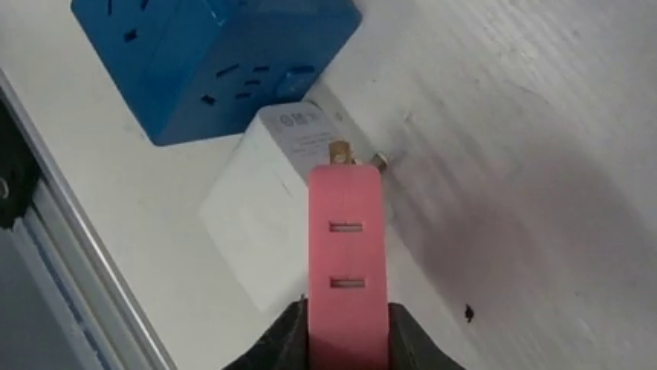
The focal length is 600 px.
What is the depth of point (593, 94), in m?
0.16
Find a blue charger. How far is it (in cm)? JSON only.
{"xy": [208, 3], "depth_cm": 15.9}
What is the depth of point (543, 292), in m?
0.18
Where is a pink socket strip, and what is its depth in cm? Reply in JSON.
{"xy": [347, 254], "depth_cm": 13.6}
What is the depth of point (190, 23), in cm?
16.5
